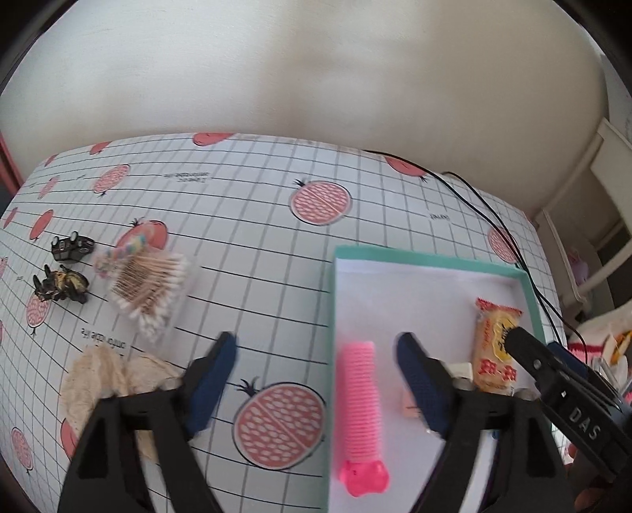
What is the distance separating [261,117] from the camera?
351 millimetres

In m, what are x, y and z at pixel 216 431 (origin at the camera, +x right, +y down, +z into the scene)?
(-0.070, 0.114, 0.134)

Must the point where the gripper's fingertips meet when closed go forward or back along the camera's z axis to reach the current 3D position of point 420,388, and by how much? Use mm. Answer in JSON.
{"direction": "back", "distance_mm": 50}

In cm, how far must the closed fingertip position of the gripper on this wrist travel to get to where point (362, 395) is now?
5.3

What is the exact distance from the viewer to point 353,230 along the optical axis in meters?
0.236

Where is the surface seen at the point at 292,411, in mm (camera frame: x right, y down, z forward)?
(-16, 99, 150)

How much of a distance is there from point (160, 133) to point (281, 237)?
1.388ft

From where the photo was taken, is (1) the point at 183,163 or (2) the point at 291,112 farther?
(2) the point at 291,112

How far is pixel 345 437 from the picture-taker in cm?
12.3

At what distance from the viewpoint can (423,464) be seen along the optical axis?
12.9 cm

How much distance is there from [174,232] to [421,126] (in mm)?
385

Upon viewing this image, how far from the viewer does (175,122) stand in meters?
0.359

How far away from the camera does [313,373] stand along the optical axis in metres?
0.166

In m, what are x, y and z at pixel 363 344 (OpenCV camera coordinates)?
(0.032, 0.049, 0.154)

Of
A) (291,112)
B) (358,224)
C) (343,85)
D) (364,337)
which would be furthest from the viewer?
(291,112)

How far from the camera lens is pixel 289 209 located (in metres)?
0.241

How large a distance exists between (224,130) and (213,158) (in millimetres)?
154

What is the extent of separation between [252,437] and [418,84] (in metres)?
0.459

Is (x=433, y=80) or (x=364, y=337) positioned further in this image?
(x=433, y=80)

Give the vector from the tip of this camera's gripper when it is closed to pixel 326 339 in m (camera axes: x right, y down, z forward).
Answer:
(0.009, 0.018, 0.049)

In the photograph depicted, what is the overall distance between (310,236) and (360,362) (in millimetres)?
125

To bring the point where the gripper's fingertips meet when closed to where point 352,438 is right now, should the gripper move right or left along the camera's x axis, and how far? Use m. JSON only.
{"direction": "right", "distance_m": 0.023}

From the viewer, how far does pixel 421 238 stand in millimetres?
242

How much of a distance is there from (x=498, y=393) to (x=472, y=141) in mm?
383

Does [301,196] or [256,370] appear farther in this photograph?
[301,196]

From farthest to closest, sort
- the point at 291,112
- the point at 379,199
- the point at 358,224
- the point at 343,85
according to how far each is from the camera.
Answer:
the point at 291,112 → the point at 343,85 → the point at 379,199 → the point at 358,224

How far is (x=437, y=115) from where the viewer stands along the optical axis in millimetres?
291
